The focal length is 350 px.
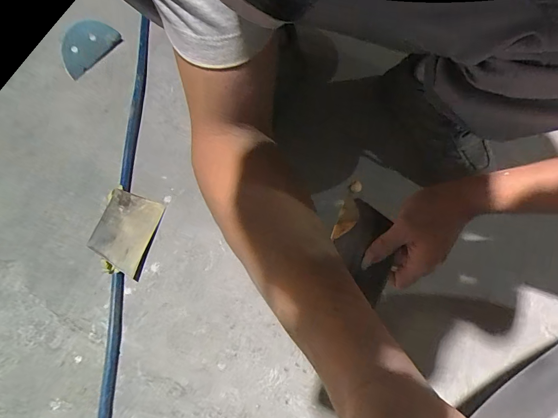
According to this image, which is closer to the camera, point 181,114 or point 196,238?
point 196,238

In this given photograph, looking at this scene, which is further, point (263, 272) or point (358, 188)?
point (358, 188)

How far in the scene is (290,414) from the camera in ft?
1.42

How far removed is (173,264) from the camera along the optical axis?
49.6cm

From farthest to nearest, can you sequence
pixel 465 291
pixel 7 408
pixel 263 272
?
pixel 465 291
pixel 7 408
pixel 263 272

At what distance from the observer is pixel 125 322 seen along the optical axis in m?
0.46

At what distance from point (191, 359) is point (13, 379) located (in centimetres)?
21.6

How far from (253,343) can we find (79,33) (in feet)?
2.00

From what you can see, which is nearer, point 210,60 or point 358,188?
point 210,60

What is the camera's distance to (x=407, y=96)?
0.57 metres

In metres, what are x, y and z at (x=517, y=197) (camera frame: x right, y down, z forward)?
(0.224, -0.011, 0.328)

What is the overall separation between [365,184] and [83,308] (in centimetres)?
44.5

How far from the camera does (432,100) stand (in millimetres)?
494

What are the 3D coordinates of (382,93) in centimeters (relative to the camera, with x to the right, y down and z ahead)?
(17.6, -19.6, 59.3)

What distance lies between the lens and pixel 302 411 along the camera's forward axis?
435 mm

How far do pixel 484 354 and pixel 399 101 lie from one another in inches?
15.54

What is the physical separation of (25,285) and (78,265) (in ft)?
0.23

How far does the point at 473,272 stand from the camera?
0.51m

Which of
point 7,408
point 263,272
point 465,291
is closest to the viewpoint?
point 263,272

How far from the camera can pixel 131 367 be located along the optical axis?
44.0 centimetres

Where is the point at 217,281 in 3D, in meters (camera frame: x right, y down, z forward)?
(-0.086, 0.102, 0.492)

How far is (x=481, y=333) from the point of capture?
480 mm

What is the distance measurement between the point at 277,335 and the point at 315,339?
287 millimetres
